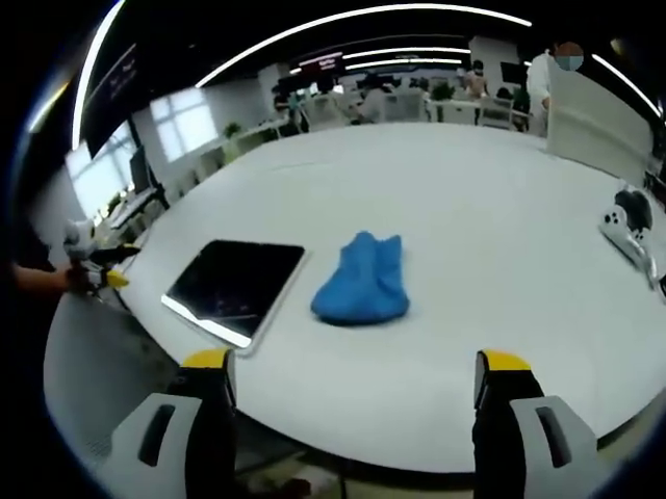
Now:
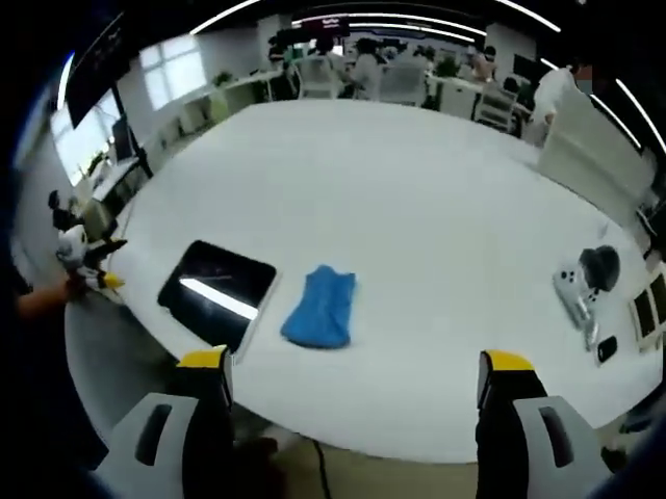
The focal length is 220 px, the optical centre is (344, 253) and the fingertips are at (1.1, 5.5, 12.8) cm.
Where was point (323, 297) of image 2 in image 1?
[365, 262]
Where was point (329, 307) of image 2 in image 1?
[374, 272]
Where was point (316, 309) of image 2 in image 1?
[358, 275]
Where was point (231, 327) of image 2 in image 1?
[246, 315]
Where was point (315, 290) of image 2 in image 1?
[354, 258]
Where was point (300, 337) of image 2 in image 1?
[337, 311]
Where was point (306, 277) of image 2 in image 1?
[341, 250]
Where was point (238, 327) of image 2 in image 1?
[255, 314]
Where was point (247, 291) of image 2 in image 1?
[268, 277]
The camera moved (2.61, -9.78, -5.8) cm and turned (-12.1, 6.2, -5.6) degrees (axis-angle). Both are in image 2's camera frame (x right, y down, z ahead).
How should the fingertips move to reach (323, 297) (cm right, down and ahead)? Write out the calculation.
Same point in image 1: (365, 262)
Lens distortion: small
Without the rotation = (365, 262) rotated by (12.1, -6.2, 5.6) degrees = (343, 216)
Disparity in y = 216 − 297 = -81 px
Pixels from centre = 216 − 253 = -37 px
Depth = (focal length × move down − pixels from centre × move ahead) ÷ disparity = (220 × (-9.78) − (-37) × (-5.8)) ÷ (-81) = (-2151.6 − 214.6) ÷ (-81) = -2366.2 ÷ (-81) = 29.2 cm
Right of the camera = (x − centre x) × depth ÷ focal length = (323 − 344) × 29.2 ÷ 220 = -2.8 cm
Down from the camera = (y − centre y) × depth ÷ focal length = (297 − 253) × 29.2 ÷ 220 = 5.8 cm
Offset = (right, down, depth) − fingertips = (-2.8, 5.8, 29.2) − (1.1, 5.5, 12.8) = (-3.9, 0.3, 16.4) cm
Between the fingers? no
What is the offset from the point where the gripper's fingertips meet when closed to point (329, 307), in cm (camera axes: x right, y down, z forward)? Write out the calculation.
Same point in image 1: (374, 272)
Lens distortion: small
Without the rotation = (374, 272) rotated by (12.1, -6.2, 5.6) degrees = (350, 227)
Disparity in y = 227 − 307 = -80 px
Pixels from centre = 227 − 253 = -26 px
Depth = (focal length × move down − pixels from centre × move ahead) ÷ disparity = (220 × (-9.78) − (-26) × (-5.8)) ÷ (-80) = (-2151.6 − 150.8) ÷ (-80) = -2302.4 ÷ (-80) = 28.8 cm
Right of the camera = (x − centre x) × depth ÷ focal length = (329 − 344) × 28.8 ÷ 220 = -2.0 cm
Down from the camera = (y − centre y) × depth ÷ focal length = (307 − 253) × 28.8 ÷ 220 = 7.1 cm
Offset = (right, down, depth) − fingertips = (-2.0, 7.1, 28.8) − (1.1, 5.5, 12.8) = (-3.1, 1.6, 16.0) cm
Between the fingers? no
